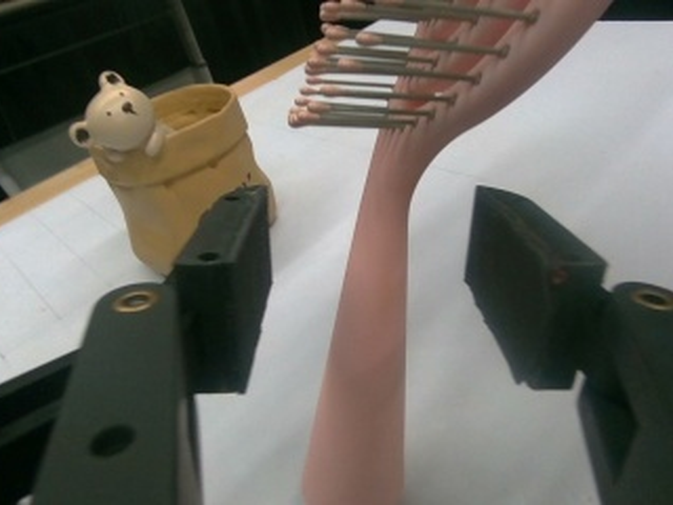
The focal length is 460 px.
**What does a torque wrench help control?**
How tightly a fastener is turned

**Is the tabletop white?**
Yes, it's white.

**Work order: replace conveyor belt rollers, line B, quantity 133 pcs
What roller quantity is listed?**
133 pcs

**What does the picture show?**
A pink hairbrush stands out between two dark gripper jaws over a white table, with a yellow sack-shaped holder with a small bear on it to the left.

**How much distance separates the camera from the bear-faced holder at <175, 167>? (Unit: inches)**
8.4

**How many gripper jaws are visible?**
Two

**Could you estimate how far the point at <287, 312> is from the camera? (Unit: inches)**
8.6

